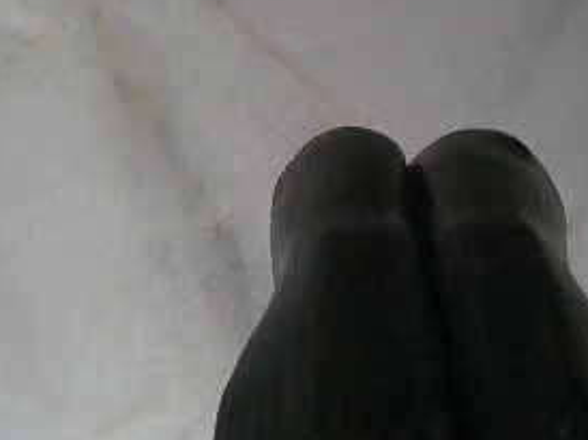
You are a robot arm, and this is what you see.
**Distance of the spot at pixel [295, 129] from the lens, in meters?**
0.646 m

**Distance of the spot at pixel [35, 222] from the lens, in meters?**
0.675 m

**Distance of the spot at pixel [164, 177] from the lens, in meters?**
0.661 m

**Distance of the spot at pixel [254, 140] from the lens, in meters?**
0.651 m

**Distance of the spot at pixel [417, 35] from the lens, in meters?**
0.633 m

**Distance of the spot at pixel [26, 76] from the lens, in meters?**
0.677 m

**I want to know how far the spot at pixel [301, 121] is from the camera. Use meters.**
0.646 m

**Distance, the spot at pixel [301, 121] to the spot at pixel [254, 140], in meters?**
0.038 m

